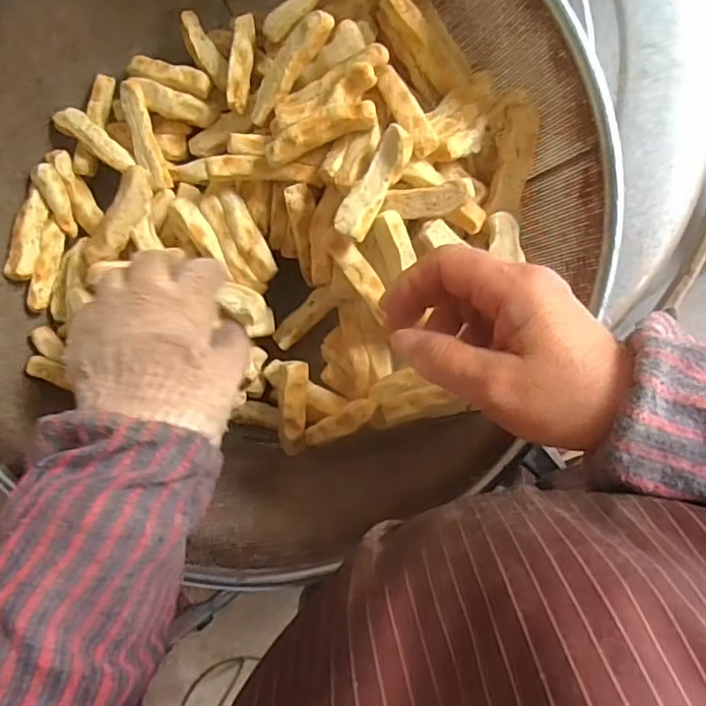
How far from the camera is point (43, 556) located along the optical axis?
279mm

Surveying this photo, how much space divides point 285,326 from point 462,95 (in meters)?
0.20

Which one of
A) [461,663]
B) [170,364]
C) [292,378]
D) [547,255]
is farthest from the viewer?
[292,378]

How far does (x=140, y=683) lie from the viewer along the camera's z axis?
0.29 meters

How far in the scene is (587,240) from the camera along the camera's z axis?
347 millimetres

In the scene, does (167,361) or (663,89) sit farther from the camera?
(663,89)

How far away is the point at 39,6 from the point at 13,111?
74mm

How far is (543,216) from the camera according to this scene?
1.255 ft

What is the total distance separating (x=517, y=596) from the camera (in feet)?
0.59

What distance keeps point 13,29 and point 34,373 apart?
0.24 meters

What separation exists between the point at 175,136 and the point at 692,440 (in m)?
0.40

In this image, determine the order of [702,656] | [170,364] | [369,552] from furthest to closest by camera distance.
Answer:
[170,364] > [369,552] > [702,656]

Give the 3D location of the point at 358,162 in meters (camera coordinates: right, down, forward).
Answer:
(0.003, -0.121, 0.373)

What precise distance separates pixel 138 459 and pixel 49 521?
5.0 cm

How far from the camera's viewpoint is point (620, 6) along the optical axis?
0.43 metres

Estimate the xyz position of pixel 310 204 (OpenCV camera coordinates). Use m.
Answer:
(-0.029, -0.101, 0.400)

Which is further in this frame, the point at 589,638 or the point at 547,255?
the point at 547,255

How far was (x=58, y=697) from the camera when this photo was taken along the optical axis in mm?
260

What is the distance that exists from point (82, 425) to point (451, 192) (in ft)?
0.81

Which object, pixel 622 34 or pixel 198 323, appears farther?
pixel 622 34

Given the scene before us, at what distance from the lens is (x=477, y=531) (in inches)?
8.69

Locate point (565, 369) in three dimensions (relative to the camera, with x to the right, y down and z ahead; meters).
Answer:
(0.089, 0.007, 0.249)

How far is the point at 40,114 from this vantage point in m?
0.44
